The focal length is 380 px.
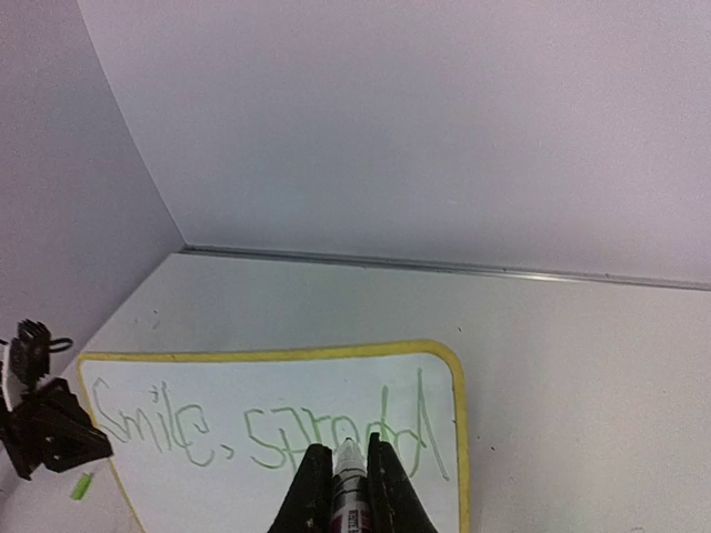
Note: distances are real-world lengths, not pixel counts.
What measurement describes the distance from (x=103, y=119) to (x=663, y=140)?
2.963 feet

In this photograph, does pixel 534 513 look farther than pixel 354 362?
Yes

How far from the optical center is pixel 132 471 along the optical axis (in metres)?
0.261

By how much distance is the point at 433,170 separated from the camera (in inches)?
18.91

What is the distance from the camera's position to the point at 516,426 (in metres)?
0.327

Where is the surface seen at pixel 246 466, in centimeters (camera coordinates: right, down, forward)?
(-6.8, 13.4, 22.8)

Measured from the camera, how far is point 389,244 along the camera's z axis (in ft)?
1.955

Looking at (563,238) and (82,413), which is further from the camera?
(563,238)

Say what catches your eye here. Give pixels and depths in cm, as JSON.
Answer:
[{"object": "board", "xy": [168, 383], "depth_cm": 23.3}, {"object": "marker", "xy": [347, 489], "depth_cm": 7.5}]

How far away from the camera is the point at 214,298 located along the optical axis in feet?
2.069

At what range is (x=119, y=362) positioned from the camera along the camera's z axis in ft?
0.798

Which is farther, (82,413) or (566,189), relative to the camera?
(566,189)

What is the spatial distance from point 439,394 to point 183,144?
63.3 cm

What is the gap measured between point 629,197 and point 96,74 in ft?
2.986

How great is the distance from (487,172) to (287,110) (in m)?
0.285

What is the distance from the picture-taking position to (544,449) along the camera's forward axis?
299mm

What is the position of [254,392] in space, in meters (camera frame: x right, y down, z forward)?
(-0.056, 0.075, 0.217)

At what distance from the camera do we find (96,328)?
0.645 m
